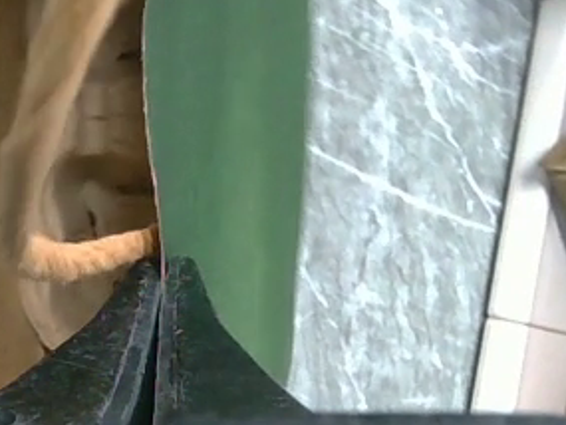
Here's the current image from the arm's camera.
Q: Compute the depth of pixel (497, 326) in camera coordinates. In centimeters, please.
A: Approximately 54.7 cm.
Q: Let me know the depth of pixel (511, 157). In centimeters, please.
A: Approximately 56.8 cm.
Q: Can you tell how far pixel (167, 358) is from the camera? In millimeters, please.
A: Approximately 95 mm.
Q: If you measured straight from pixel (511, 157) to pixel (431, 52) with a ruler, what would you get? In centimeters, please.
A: Approximately 10.0 cm.
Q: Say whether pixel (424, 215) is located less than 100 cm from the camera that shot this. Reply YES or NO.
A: YES.
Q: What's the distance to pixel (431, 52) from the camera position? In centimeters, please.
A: Approximately 52.5 cm.
